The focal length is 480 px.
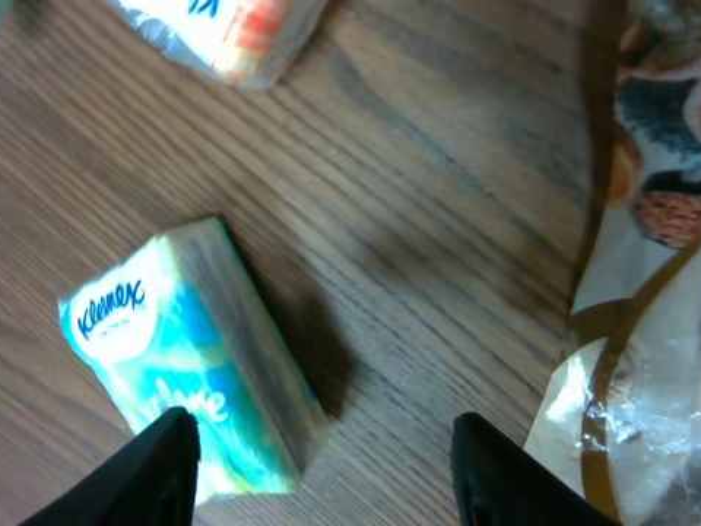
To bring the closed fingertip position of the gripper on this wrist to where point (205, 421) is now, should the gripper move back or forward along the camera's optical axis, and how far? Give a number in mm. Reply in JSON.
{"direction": "forward", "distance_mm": 25}

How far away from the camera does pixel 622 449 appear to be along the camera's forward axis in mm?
105

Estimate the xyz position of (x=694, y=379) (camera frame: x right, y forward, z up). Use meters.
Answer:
(0.066, 0.093, -0.022)

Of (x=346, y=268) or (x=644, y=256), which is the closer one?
(x=644, y=256)

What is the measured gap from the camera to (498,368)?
0.404 feet

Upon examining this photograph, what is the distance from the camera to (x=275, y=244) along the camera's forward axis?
0.134m

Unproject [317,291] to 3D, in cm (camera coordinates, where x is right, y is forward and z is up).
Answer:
(-0.9, 13.4, -0.8)

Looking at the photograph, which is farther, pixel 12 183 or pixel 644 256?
pixel 12 183

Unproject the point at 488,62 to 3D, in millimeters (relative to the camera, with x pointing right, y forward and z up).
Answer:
(30, 102, 43)

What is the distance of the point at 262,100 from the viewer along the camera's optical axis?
0.122 m

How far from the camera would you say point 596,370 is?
107 millimetres

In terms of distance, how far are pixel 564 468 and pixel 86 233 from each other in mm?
158

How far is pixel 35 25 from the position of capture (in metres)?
0.137

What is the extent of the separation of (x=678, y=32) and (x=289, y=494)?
0.163 metres

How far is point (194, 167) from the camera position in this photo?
13.5 centimetres

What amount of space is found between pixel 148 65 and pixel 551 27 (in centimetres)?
10.3

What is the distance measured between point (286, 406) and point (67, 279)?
0.099m

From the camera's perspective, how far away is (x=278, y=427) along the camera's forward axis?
0.124m

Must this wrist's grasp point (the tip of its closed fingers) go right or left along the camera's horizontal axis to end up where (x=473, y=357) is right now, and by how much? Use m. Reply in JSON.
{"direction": "right", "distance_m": 0.035}

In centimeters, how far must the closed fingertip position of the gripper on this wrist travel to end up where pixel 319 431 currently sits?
4.7

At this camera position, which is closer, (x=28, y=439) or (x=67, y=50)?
(x=67, y=50)

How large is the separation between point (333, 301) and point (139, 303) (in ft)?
0.167

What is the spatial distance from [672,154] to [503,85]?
0.037 m

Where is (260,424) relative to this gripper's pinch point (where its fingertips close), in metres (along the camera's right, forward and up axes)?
(-0.020, 0.026, -0.007)

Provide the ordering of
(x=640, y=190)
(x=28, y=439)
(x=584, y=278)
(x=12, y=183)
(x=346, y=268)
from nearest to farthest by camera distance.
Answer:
(x=640, y=190) → (x=584, y=278) → (x=346, y=268) → (x=12, y=183) → (x=28, y=439)

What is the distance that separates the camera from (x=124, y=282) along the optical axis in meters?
0.118

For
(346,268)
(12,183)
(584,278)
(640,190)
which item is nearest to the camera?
(640,190)
